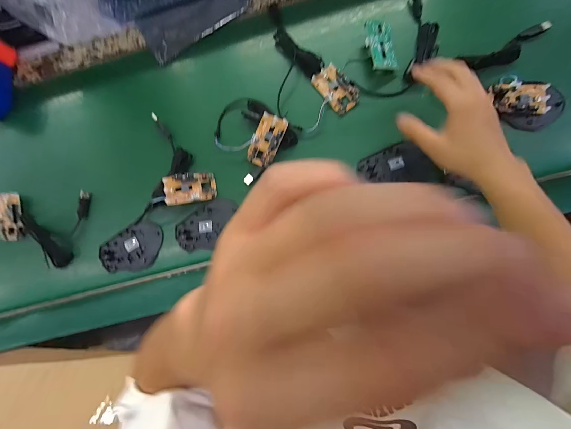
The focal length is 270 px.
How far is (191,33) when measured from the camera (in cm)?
48.2

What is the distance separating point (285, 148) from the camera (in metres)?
0.431

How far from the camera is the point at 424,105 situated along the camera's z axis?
0.417 meters

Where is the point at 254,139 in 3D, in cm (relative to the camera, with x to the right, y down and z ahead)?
(-5.0, -12.2, 43.2)

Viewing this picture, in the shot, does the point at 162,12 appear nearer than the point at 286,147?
No

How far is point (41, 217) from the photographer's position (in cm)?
47.4

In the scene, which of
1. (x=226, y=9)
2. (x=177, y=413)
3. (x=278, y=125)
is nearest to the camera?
(x=177, y=413)

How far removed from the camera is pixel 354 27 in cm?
45.2

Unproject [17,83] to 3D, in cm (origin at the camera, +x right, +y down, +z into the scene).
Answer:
(-51.7, -25.4, 51.2)

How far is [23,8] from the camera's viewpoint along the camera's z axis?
18.44 inches

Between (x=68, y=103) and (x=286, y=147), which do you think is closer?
(x=286, y=147)

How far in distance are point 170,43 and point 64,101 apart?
0.772 feet

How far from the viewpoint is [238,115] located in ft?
1.474

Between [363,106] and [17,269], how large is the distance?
700mm

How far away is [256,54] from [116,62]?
0.265 m

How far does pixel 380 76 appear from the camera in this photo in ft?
1.492

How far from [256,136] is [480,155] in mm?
303

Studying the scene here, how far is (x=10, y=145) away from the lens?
50.6 centimetres

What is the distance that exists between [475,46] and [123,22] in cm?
79.0

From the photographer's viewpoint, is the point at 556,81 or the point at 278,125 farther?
the point at 556,81

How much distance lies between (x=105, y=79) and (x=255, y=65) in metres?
0.284

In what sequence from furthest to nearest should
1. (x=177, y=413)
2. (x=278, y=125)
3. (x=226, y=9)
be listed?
(x=226, y=9), (x=278, y=125), (x=177, y=413)

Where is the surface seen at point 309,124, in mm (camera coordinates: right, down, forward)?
(39, -147, 433)
